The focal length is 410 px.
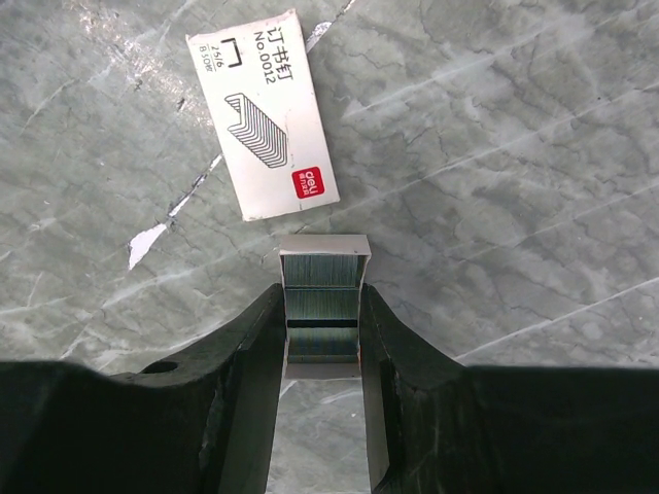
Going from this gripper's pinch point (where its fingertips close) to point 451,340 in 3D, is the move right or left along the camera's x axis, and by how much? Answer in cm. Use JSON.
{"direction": "right", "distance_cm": 5.2}

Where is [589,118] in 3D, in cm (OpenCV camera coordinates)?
(8.2, -4.1, 13.0)

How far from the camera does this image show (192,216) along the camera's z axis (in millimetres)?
142

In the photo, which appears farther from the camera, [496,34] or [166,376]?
[496,34]

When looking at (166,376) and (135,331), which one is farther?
(135,331)

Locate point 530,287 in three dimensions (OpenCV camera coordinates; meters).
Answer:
(0.074, 0.016, 0.155)

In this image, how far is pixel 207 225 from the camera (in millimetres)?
144

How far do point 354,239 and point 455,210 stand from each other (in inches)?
1.47

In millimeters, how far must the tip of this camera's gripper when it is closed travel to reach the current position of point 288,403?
60

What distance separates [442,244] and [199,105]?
95 millimetres

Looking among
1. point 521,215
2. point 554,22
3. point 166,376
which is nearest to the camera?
point 166,376

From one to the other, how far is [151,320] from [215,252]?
0.041 m

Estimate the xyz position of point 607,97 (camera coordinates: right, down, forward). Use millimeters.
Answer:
(86, -47, 127)

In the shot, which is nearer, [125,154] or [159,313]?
[125,154]

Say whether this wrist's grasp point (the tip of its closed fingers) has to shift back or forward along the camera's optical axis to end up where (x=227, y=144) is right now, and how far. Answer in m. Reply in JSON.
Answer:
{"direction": "back", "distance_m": 0.033}

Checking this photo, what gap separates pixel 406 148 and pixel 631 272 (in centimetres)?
10.0

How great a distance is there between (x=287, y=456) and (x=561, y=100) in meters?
0.185

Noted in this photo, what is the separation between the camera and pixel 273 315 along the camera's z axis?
0.376 feet

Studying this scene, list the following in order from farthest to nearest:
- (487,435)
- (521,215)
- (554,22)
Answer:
(521,215), (554,22), (487,435)

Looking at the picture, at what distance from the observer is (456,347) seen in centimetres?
16.6

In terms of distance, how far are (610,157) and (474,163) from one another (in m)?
0.046

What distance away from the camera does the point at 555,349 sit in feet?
0.547

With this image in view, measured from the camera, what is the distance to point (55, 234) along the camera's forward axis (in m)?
0.145

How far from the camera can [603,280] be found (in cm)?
15.4

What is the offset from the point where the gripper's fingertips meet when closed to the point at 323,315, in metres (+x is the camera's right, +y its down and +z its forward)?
(0.001, 0.006, -0.007)

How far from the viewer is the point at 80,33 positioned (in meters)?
0.119

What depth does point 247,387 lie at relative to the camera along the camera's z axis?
0.083m
